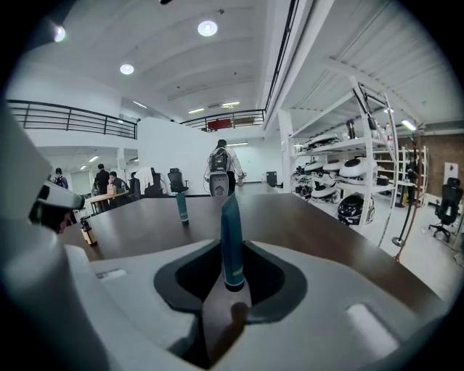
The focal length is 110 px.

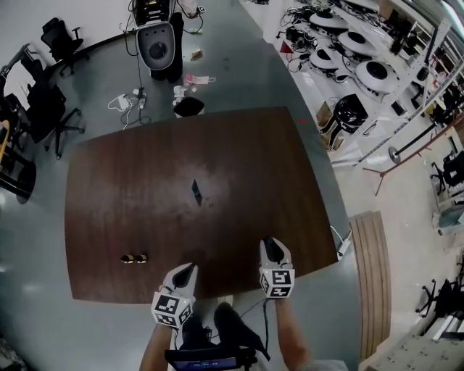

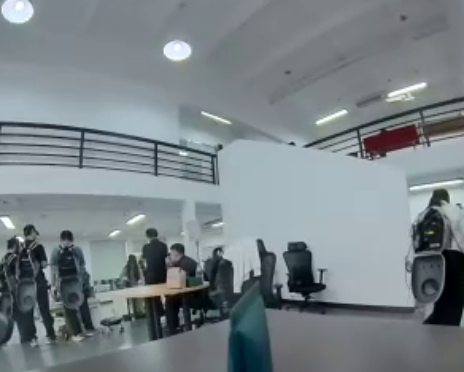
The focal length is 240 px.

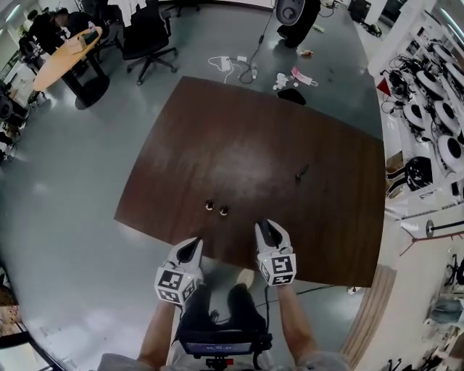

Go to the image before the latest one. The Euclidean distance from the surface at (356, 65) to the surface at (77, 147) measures 22.6 feet.
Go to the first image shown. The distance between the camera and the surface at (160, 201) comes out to 2.3 feet.
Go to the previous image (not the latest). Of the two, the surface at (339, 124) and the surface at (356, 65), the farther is the surface at (339, 124).
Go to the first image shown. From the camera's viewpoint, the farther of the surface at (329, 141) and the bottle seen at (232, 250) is the surface at (329, 141).
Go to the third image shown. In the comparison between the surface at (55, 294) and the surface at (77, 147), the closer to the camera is the surface at (55, 294).
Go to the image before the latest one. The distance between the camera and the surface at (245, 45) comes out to 19.5 feet.
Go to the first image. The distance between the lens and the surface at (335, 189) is 4.2 feet.
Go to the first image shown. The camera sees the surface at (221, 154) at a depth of 5.5 feet.
